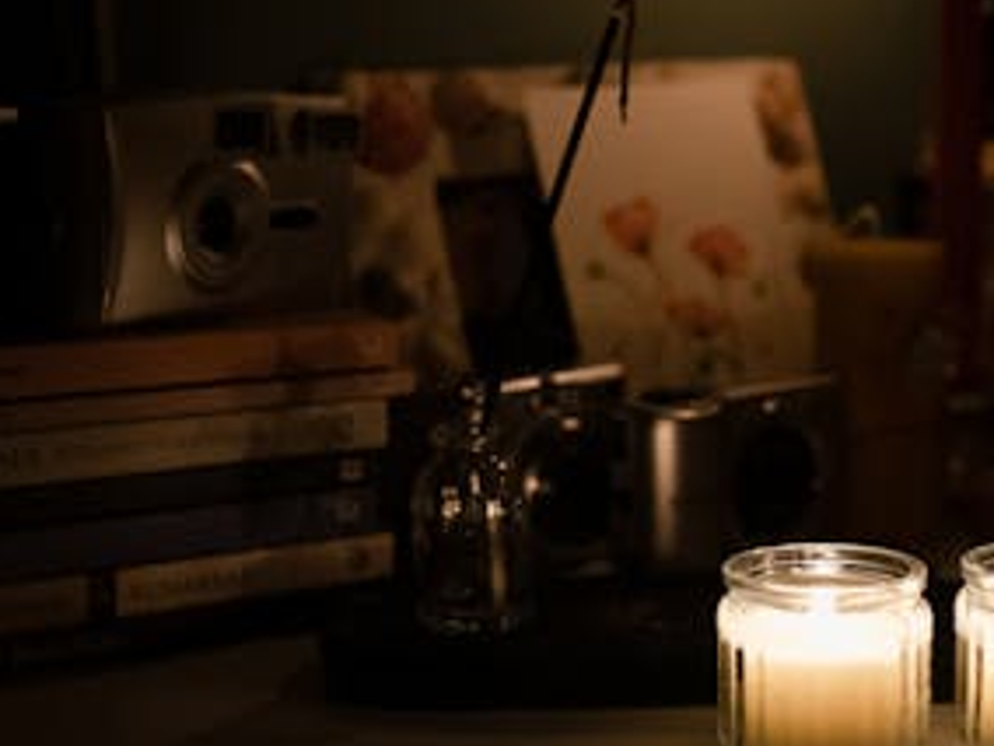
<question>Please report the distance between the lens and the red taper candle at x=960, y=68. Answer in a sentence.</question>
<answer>By my estimate, the red taper candle at x=960, y=68 is 111.5 cm from the camera.</answer>
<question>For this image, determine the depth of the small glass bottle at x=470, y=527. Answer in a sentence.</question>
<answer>From where the picture was taken, the small glass bottle at x=470, y=527 is about 105.2 cm away.</answer>
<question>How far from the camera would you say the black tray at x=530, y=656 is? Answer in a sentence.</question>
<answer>The image puts the black tray at x=530, y=656 at a depth of 101.0 cm.</answer>
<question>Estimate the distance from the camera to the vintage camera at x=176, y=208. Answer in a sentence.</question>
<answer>The z-distance from the camera to the vintage camera at x=176, y=208 is 106.6 cm.</answer>
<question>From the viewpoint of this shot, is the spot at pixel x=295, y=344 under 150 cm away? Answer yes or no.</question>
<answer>yes</answer>
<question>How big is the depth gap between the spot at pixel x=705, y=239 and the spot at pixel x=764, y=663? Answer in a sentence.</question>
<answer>Relative to the camera, the spot at pixel x=705, y=239 is deeper than the spot at pixel x=764, y=663 by 33.4 cm.</answer>
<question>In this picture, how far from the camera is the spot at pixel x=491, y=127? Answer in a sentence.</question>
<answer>Relative to the camera, the spot at pixel x=491, y=127 sits at a depth of 126.2 cm.</answer>
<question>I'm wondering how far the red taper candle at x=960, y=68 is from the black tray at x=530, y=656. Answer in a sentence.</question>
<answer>From the black tray at x=530, y=656 to the red taper candle at x=960, y=68 it is 24.1 cm.</answer>
